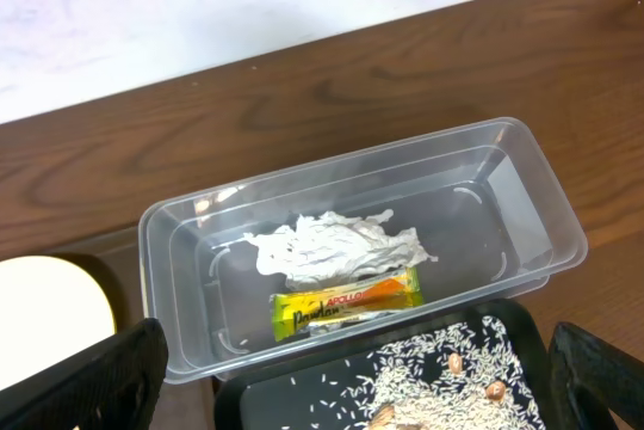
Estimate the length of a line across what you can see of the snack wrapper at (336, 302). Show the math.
Physical size: about 13.4 cm
Edge pixels: (271, 319), (417, 283)
Apparent size = sqrt((417 - 271)^2 + (319 - 283)^2) = 150 px
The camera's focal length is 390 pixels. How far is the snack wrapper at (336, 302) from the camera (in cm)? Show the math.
Distance from the camera = focal length * physical size / apparent size = 390 * 13.4 / 150 = 34.8 cm
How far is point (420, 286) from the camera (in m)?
0.367
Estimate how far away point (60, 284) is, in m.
0.365
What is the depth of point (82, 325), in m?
0.355
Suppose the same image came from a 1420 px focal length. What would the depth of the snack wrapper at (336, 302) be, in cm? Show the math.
Distance from the camera = focal length * physical size / apparent size = 1420 * 13.4 / 150 = 126.9 cm
